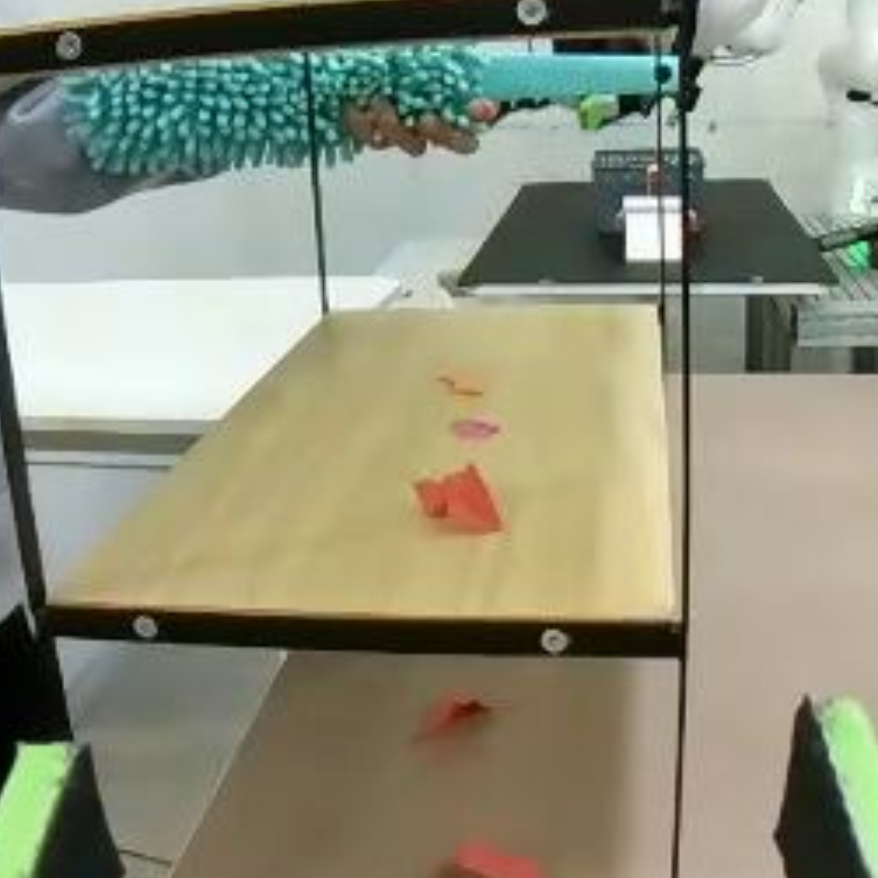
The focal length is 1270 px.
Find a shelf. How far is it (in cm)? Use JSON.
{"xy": [348, 533], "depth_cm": 43.4}
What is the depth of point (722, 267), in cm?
203.5
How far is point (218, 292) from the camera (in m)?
1.62
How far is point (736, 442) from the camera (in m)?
0.95
